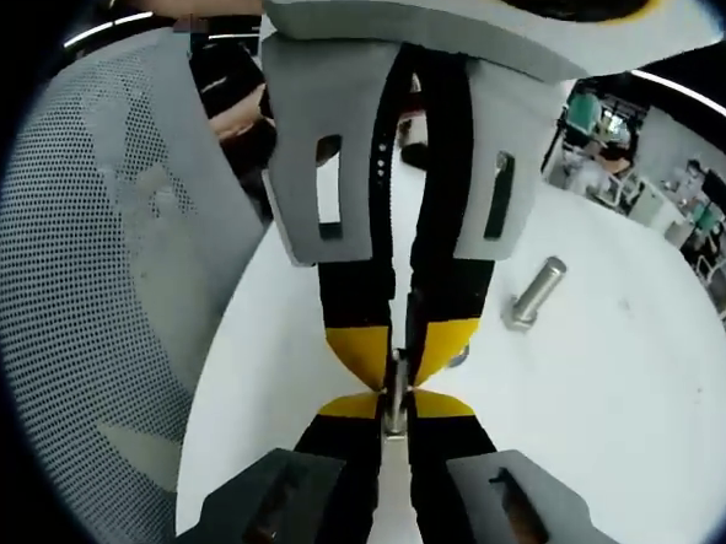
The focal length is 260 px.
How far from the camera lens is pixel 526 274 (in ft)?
0.750

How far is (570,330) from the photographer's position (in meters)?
0.179

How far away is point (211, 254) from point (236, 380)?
11.4cm

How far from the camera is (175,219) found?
163 mm

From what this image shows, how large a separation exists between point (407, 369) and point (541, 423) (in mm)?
126

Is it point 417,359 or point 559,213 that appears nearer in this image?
point 417,359

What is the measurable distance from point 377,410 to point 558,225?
38.7 centimetres

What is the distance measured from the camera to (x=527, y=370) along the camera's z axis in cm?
15.6

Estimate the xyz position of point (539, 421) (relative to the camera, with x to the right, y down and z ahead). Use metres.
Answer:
(0.120, 0.105, 0.126)

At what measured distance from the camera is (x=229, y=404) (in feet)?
0.435

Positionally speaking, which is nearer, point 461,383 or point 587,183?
point 461,383

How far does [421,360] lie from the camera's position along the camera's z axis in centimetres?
9.4

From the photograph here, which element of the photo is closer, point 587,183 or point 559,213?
point 559,213

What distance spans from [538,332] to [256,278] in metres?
0.246

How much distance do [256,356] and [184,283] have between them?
3.55 inches

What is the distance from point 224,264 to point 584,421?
33.3 centimetres

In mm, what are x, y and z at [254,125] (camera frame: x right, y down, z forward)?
(-350, -455, 669)

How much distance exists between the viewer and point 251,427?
0.409 feet

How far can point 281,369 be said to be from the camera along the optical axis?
155 mm

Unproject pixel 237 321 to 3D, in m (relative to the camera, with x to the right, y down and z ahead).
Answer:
(-0.095, 0.036, 0.177)

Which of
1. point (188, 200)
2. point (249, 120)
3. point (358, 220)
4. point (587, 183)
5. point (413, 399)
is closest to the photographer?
point (358, 220)

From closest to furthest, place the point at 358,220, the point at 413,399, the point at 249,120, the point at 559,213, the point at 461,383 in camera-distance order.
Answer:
the point at 358,220, the point at 413,399, the point at 461,383, the point at 559,213, the point at 249,120

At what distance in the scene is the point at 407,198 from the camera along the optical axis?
310mm
